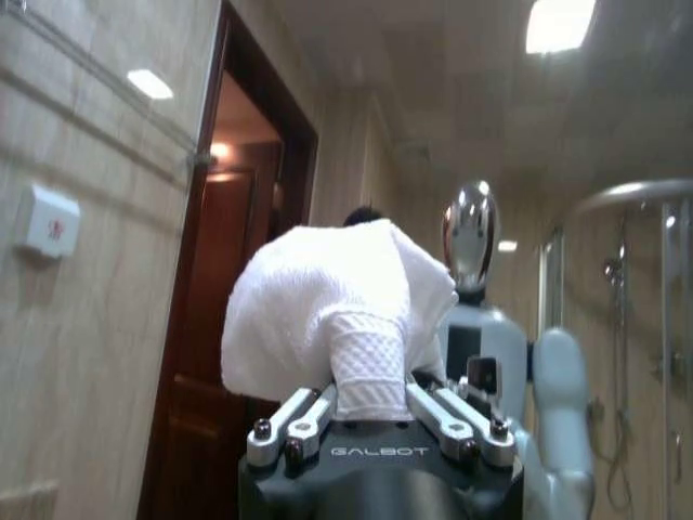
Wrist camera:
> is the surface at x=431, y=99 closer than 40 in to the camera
nope
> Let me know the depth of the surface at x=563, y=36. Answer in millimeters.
approximately 1481 mm
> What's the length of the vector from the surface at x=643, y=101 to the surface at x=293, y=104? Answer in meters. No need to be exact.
approximately 1.71 m
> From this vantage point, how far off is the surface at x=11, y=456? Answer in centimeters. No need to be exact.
approximately 74 cm
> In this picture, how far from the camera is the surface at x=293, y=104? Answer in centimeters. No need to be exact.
approximately 171 cm
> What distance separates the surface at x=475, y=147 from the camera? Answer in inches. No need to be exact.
approximately 88 in
